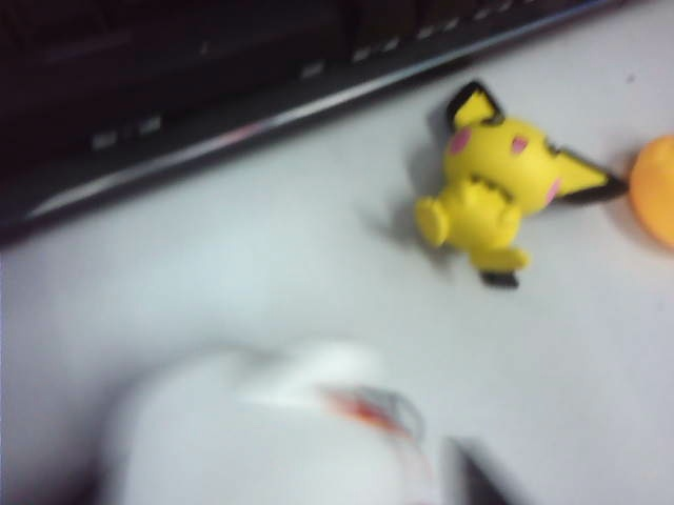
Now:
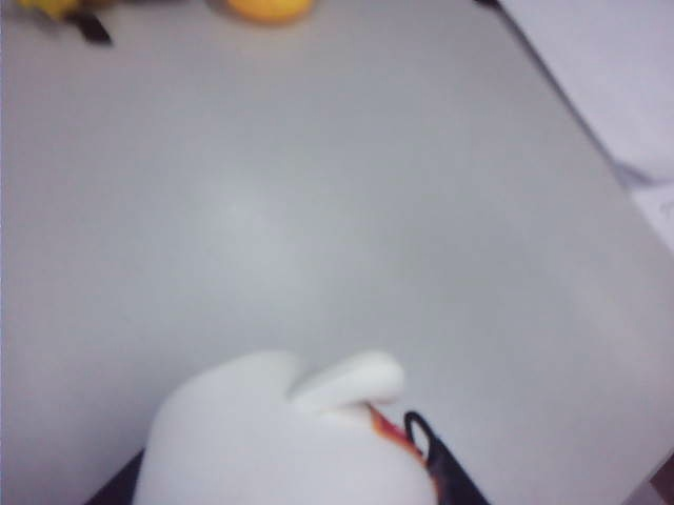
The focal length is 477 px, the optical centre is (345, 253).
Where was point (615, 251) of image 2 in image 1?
out of view
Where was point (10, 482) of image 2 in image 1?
out of view
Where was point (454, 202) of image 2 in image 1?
out of view
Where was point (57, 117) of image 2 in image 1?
[479, 433]
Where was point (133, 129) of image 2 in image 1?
[570, 456]
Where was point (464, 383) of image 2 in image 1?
out of view
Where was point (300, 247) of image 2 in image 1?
out of view
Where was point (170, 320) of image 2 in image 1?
out of view
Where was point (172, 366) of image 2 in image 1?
out of view
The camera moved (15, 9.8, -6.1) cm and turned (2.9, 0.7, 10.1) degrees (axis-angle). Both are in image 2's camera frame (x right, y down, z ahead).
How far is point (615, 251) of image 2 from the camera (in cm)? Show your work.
In image 1: out of view, so can't triangulate
Depth ≈ 21.5 cm
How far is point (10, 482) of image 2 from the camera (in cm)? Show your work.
In image 1: out of view, so can't triangulate
Depth ≈ 12.8 cm
